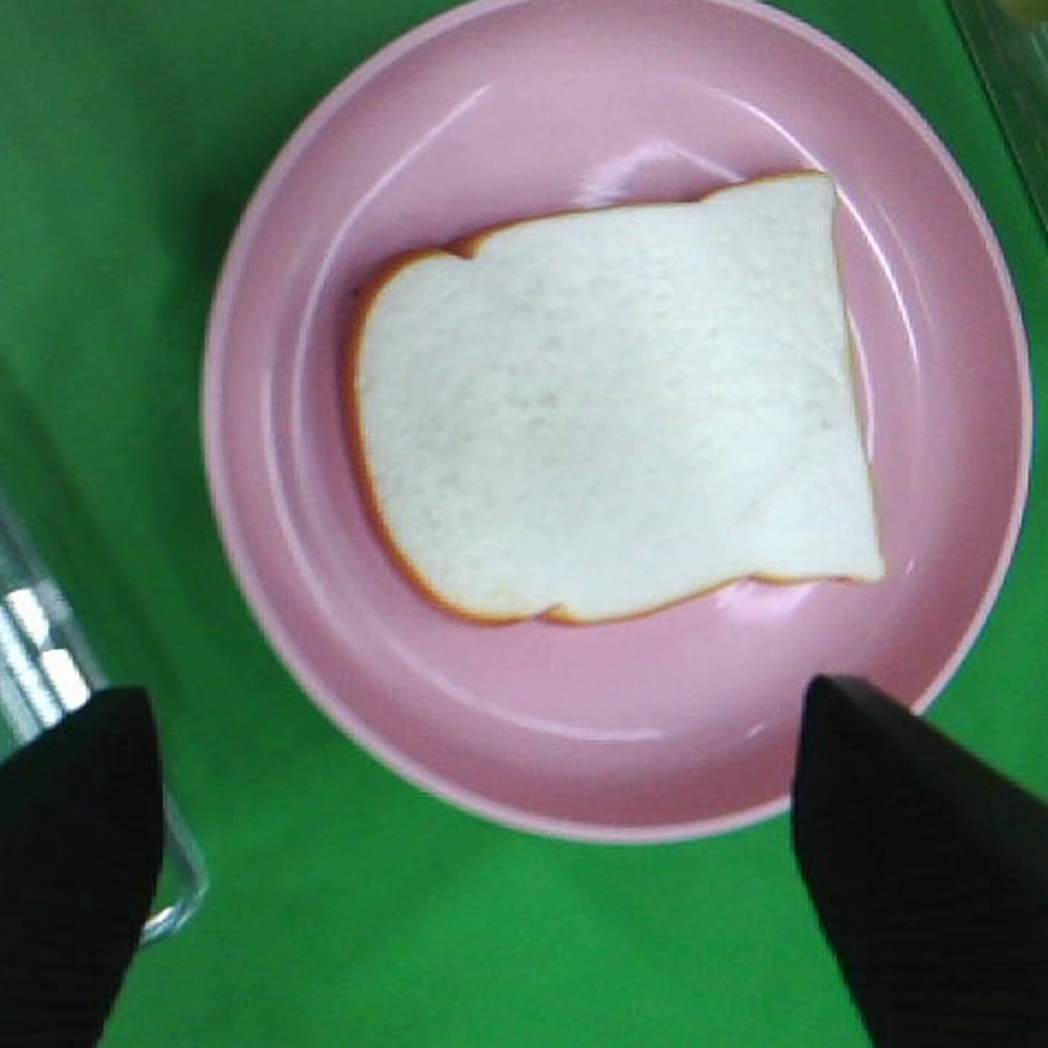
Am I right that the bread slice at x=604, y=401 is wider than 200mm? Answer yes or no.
No
